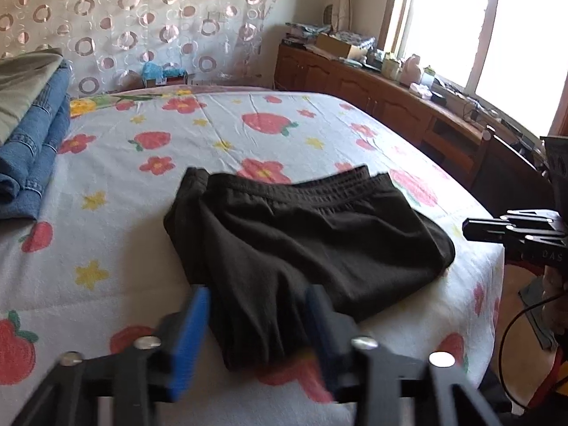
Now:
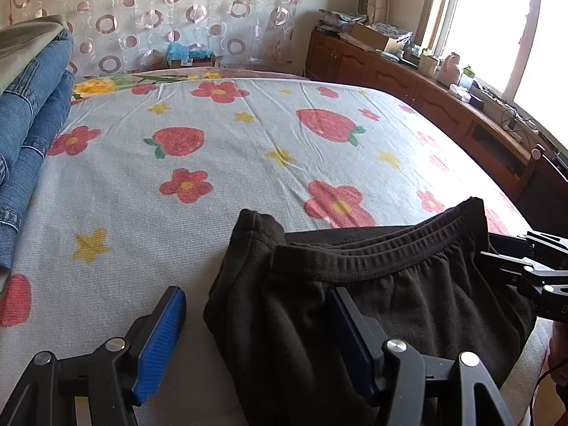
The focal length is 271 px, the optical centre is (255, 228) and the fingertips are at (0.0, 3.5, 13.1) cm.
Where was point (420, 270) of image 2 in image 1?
[324, 212]
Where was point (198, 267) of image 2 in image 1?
[162, 206]
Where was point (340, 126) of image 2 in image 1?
[276, 123]
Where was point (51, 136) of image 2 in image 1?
[60, 139]
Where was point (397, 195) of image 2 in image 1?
[314, 165]
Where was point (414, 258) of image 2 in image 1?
[317, 205]
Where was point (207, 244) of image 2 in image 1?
[169, 194]
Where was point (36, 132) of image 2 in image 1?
[51, 135]
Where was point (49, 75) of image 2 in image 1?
[58, 94]
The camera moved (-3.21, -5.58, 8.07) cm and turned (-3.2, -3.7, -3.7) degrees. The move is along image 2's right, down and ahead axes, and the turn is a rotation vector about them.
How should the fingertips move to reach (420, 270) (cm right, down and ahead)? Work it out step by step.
Same point in image 1: (324, 212)
Lens distortion: too large to triangulate
Depth ≈ 14.6 cm
Right of the camera ≈ 10.4 cm
Down from the camera ≈ 2.6 cm
Offset = (right, down, depth) - fingertips = (10.4, 2.6, 14.6) - (0.0, 3.5, 13.1) = (10.4, -0.9, 1.5) cm
Between the fingers? no
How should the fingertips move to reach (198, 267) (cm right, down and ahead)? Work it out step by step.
Same point in image 1: (162, 206)
Lens distortion: small
Without the rotation = (162, 206) rotated by (3.2, 3.7, 3.7) degrees = (183, 186)
Disparity in y = 186 - 267 = -81 px
Pixels from centre = 186 - 228 = -42 px
Depth = (focal length * move down - pixels from centre * move ahead) / disparity = (271 * (-5.58) - (-42) * 8.07) / (-81) = (-1512.18 - (-338.94)) / (-81) = -1173.24 / (-81) = 14.5 cm
Right of the camera = (x - centre x) * depth / focal length = (198 - 255) * 14.5 / 271 = -3.0 cm
Down from the camera = (y - centre y) * depth / focal length = (267 - 228) * 14.5 / 271 = 2.1 cm
Offset = (right, down, depth) - fingertips = (-3.0, 2.1, 14.5) - (0.0, 3.5, 13.1) = (-3.0, -1.4, 1.4) cm
Between the fingers? no
